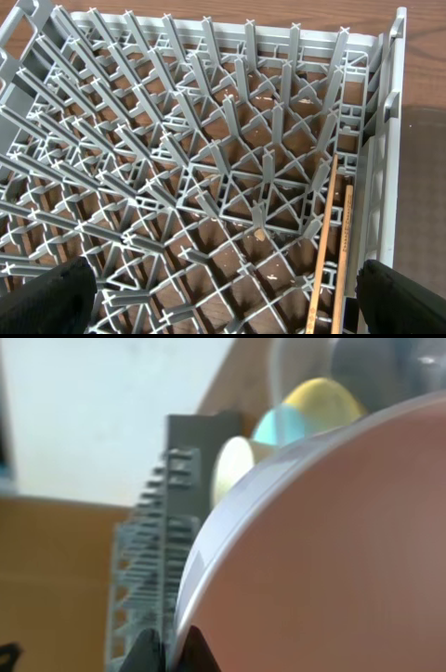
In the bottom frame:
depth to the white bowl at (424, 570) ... 0.145 m.
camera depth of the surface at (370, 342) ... 0.285 m.
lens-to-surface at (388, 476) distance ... 0.127 m.
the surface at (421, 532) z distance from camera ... 0.140 m.
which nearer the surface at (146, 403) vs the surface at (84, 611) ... The surface at (146, 403).
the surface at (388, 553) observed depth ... 0.142 m.
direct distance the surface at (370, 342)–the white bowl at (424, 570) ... 0.184 m.
